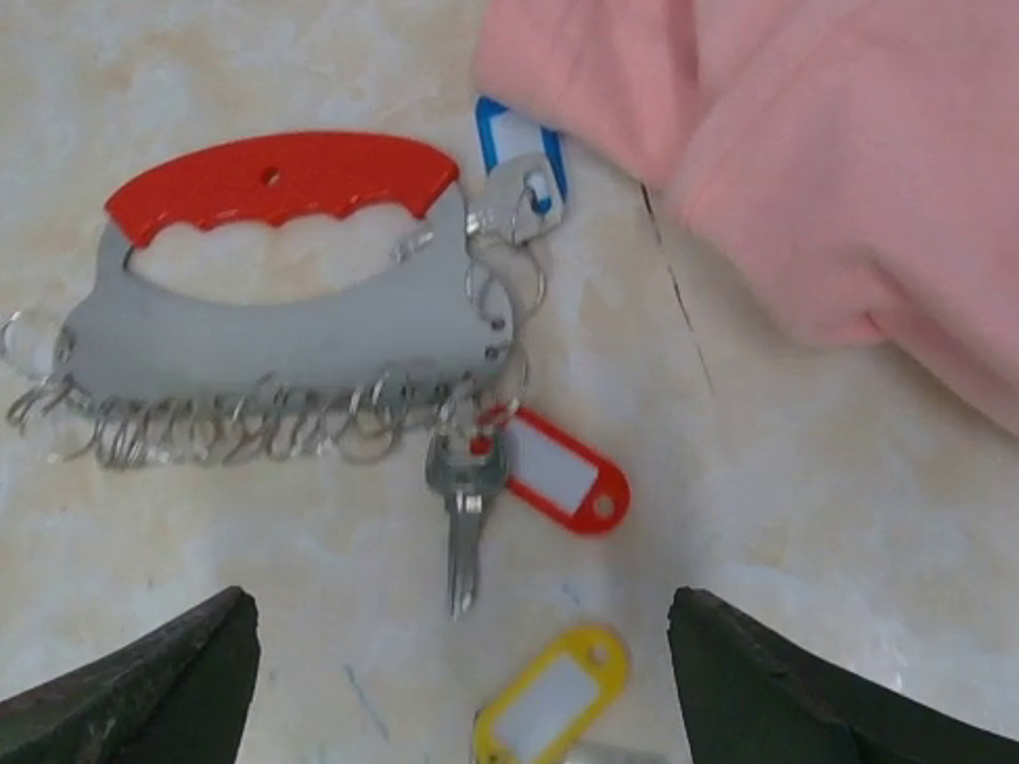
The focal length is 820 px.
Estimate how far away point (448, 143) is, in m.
0.245
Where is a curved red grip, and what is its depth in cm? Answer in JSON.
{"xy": [268, 178], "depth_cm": 25.6}
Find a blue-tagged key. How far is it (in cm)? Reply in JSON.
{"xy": [511, 137], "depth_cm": 24.0}
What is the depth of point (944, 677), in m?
0.201
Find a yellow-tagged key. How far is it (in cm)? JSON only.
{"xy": [528, 727], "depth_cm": 21.9}
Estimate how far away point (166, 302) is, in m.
0.260
